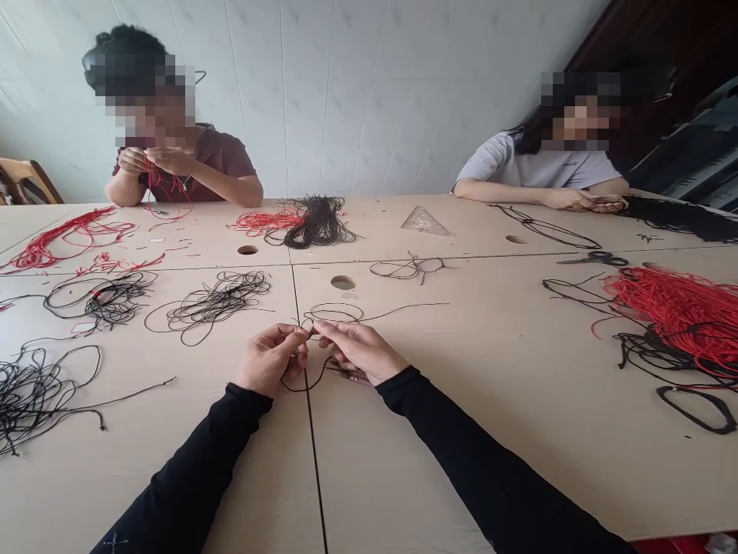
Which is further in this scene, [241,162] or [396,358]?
[241,162]

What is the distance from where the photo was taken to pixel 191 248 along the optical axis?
0.515 m

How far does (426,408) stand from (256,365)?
0.183 metres

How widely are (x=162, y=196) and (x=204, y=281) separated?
0.593m

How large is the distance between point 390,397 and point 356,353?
0.221ft

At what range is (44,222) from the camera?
1.589ft

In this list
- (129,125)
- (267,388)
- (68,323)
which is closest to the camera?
(267,388)

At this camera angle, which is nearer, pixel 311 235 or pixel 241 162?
pixel 311 235

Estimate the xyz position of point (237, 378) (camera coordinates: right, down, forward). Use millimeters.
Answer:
(-147, 154, 246)

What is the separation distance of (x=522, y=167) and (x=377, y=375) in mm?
1190

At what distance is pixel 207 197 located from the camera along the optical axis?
0.701 metres

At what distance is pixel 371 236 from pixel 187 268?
1.550 ft

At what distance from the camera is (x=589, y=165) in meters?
1.148

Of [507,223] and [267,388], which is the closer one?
[267,388]

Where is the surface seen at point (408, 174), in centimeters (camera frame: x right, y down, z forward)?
(25.8, -99.9, 193.8)

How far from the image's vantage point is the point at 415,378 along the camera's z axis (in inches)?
10.80

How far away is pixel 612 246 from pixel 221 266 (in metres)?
0.972

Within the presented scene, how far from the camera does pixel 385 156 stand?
1.789 metres

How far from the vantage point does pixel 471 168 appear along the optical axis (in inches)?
40.73

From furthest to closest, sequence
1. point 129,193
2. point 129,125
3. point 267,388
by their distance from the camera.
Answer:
point 129,125 > point 129,193 > point 267,388

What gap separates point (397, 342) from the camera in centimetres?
38.9

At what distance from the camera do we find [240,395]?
0.225 metres

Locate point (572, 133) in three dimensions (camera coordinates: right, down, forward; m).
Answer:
(0.595, -0.587, 0.959)
